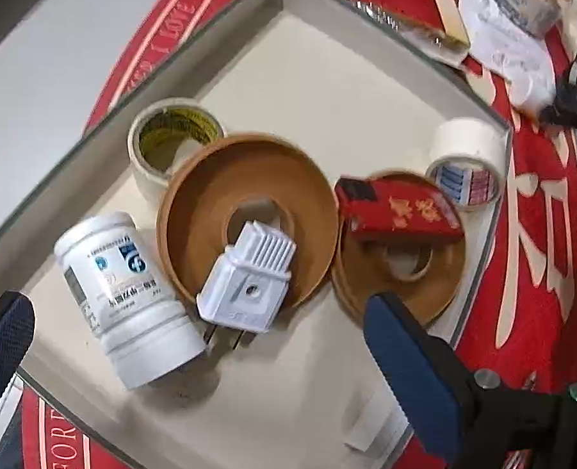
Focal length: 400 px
> How far apart, point to point, are the spot at 247,152 and the spot at 348,430 in inches? Round it.
~6 in
> How far apart, point to point, are the spot at 330,239 and the spot at 77,13 in inches? Round it.
~33 in
> How far apart, point to point, are the spot at 292,289 and the spot at 208,195 in inches? Round it.
~2 in
> If I'm looking through this camera, how far away is the spot at 247,152 in inches? Round it.
~7 in
> camera to the spot at 339,278 distance pls
I need it in inches. Round it.
~8 in
> Could you estimate how far the spot at 77,13 is from the camera in inches? Round it.
~27 in
> Looking at this photo, what's the depth of the spot at 330,239 in inches? Round it.
~7 in
